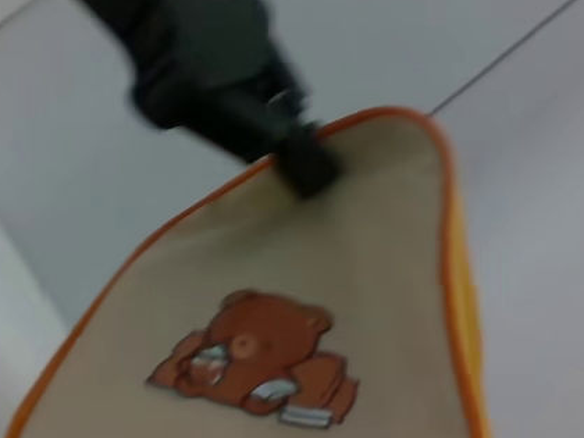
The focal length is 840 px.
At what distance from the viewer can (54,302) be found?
706 millimetres

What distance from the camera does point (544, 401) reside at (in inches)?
22.74

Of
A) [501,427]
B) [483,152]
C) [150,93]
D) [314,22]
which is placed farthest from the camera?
[314,22]

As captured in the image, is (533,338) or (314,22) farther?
(314,22)

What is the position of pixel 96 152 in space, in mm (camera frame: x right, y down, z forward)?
(-180, -61, 772)

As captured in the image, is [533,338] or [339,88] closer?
[533,338]

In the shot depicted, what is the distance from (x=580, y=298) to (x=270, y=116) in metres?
0.386

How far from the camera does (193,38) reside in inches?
10.66

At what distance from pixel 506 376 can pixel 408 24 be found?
1.078 ft

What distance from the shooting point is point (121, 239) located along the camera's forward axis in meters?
0.720

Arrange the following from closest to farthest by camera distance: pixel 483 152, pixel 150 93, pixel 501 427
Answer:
pixel 150 93 < pixel 501 427 < pixel 483 152

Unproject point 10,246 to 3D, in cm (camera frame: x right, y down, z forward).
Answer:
(-24.7, 2.4, 73.7)

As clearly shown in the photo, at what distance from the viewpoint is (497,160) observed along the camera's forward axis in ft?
2.201

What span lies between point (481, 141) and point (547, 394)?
0.688 ft

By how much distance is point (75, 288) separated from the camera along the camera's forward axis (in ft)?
2.326

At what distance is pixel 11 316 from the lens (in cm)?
56.3

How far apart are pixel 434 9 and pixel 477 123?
0.129m

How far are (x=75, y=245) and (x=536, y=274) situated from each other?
15.04 inches

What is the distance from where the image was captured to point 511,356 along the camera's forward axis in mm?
598

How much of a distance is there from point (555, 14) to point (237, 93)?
0.517m

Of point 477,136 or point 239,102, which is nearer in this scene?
point 239,102

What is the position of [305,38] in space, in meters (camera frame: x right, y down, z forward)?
(0.012, -0.166, 0.774)

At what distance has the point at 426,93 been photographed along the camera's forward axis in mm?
716
